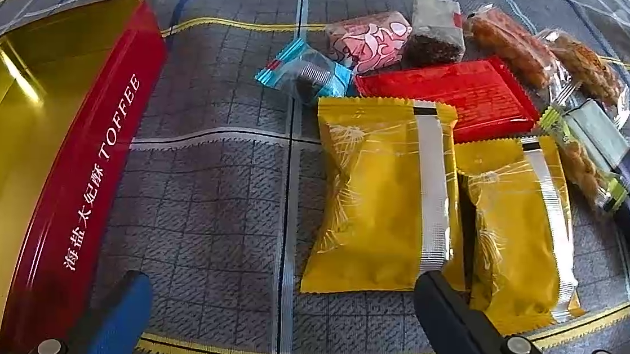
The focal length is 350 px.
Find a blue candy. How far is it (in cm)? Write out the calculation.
Location: (305, 75)
Edge pixels: (292, 97), (321, 53)
Span in the image = √((321 - 292)² + (97 - 53)²) = 53 px
Physical span ≈ 2.9 cm
Distance from the camera = focal length · physical span / span in the image = 350 · 2.9 / 53 = 19.2 cm
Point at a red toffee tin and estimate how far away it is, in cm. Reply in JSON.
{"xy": [21, 167], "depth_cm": 20.1}
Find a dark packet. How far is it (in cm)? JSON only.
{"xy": [436, 30], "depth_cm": 19.1}
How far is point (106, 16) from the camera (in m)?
0.217
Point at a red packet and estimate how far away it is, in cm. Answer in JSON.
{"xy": [446, 97], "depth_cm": 17.7}
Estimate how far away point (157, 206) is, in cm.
17.3
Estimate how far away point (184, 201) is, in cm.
17.2
